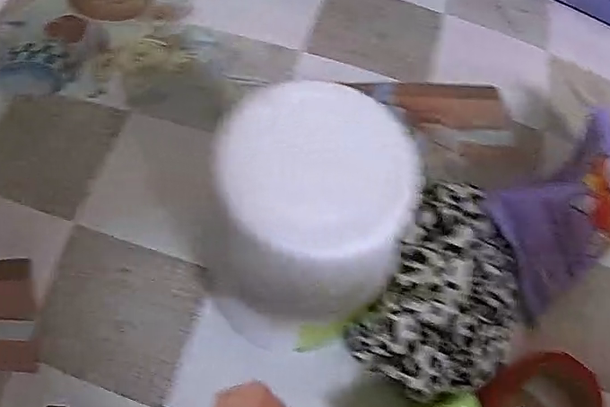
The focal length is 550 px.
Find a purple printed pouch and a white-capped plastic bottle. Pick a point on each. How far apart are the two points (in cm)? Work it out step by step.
Purple printed pouch: at (563, 221), depth ≈ 20.5 cm
White-capped plastic bottle: at (318, 221), depth ≈ 12.4 cm
Gap across the image ≈ 10.7 cm
Depth gap = 20.5 − 12.4 = 8.1 cm
Total distance = √(gap across the image² + depth gap²) = √(10.7² + 8.1²) = 13.4 cm
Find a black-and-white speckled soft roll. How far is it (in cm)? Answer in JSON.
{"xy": [429, 310], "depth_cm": 19.1}
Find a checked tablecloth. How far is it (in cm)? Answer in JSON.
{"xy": [71, 203], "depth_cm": 23.1}
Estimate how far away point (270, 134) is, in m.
0.130
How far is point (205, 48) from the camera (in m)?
0.264
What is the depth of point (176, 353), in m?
0.212
